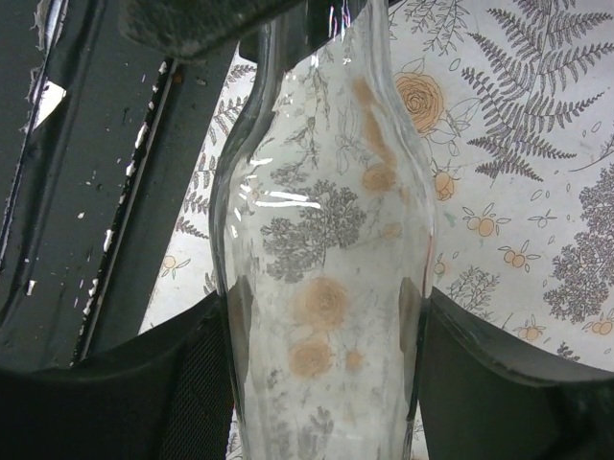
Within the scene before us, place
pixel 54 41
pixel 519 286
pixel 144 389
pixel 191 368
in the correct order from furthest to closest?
pixel 519 286 → pixel 54 41 → pixel 191 368 → pixel 144 389

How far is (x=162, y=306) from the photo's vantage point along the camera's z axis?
287 millimetres

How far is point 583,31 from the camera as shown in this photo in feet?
0.842

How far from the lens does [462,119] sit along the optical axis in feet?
0.874

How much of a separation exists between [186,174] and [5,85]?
11.1 centimetres

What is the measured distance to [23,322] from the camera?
0.933ft

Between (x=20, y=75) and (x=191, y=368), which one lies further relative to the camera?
(x=20, y=75)

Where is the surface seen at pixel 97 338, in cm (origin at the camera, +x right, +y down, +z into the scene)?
(-14.5, 7.5, 29.4)

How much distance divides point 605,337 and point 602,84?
19.0cm

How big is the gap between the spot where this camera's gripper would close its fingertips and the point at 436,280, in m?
0.165

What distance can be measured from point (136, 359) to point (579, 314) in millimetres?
330

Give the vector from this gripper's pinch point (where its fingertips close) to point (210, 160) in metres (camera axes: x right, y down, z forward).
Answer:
(-0.068, -0.064, 0.117)

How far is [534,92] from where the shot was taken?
0.264m

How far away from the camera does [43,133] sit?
0.258 metres

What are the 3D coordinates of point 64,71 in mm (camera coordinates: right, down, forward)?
(-142, -93, 252)

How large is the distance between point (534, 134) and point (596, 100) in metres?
0.047

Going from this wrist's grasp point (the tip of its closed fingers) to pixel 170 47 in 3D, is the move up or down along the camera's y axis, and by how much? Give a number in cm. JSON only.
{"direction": "up", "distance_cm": 4.7}

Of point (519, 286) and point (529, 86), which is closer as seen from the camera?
point (529, 86)

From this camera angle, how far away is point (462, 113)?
26.5cm

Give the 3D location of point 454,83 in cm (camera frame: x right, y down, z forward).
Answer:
(9.5, -9.4, 26.1)

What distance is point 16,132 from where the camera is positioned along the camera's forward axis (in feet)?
0.839

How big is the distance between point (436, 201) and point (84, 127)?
0.228 meters

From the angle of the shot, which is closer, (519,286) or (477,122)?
(477,122)

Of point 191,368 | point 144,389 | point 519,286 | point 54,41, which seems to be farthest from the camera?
point 519,286

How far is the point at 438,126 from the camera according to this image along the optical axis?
0.875ft

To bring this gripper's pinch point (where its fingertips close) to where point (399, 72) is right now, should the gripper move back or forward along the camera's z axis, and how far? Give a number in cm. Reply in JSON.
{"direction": "forward", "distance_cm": 11.0}

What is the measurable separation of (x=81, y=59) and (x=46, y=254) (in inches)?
4.87
